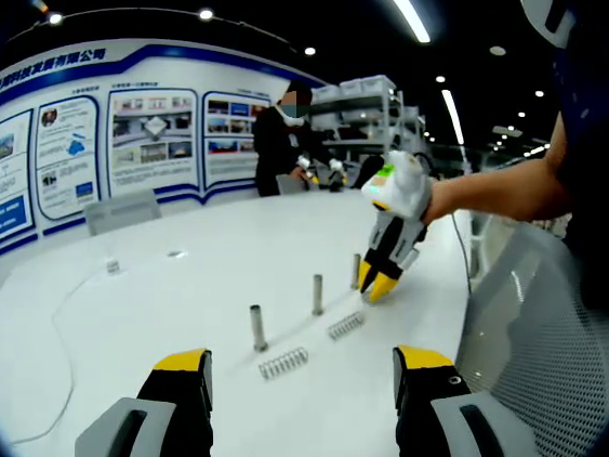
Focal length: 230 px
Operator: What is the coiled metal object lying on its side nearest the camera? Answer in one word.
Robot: Spring
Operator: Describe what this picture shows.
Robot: A hand-held gripper with yellow tips reaches down to a white table holding upright metal pins and coils, while a person in dark clothes stands in the background near shelves and wall posters.
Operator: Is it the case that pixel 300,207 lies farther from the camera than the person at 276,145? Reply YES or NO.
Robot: NO.
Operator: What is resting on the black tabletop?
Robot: The tabletop is white, not black, and it has small metal posts and coiled pieces on it.
